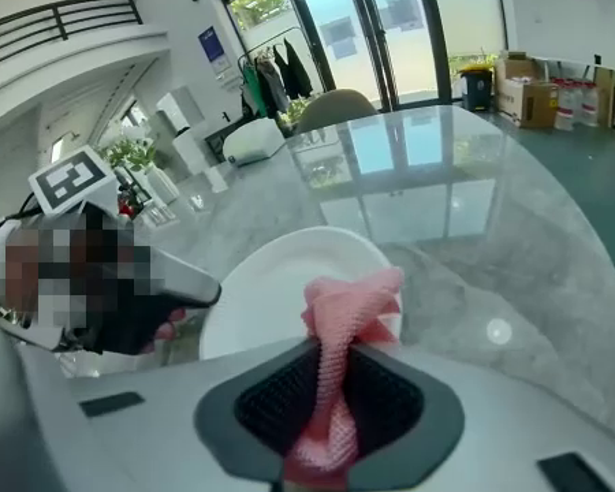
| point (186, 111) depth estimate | 2695 millimeters. |
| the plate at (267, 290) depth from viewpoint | 186 millimeters. |
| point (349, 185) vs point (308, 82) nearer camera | Point (349, 185). |
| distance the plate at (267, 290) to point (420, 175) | 207 millimeters. |
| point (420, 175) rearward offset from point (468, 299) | 100 millimeters. |
